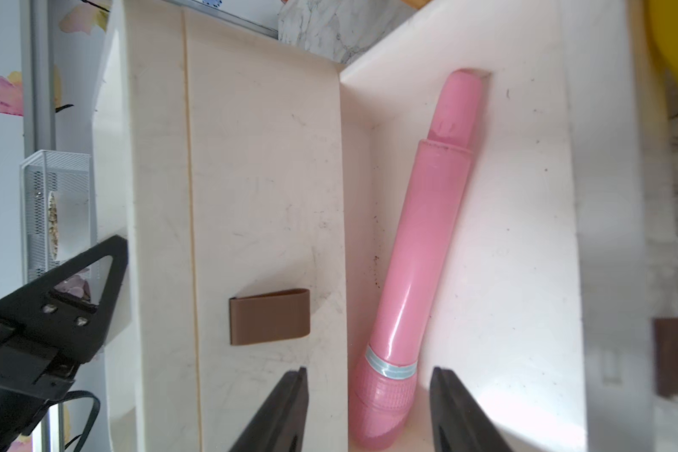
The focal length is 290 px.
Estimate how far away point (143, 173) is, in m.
0.111
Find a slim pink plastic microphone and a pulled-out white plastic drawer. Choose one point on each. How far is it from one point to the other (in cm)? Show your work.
Slim pink plastic microphone: at (422, 237), depth ≈ 17.5 cm
Pulled-out white plastic drawer: at (520, 260), depth ≈ 15.9 cm
Difference across the image ≈ 5.2 cm
Depth difference = 17.5 - 15.9 = 1.6 cm
Total distance = √(difference across the image² + depth difference²) = √(5.2² + 1.6²) = 5.4 cm
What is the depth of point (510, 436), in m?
0.165
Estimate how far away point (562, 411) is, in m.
0.146
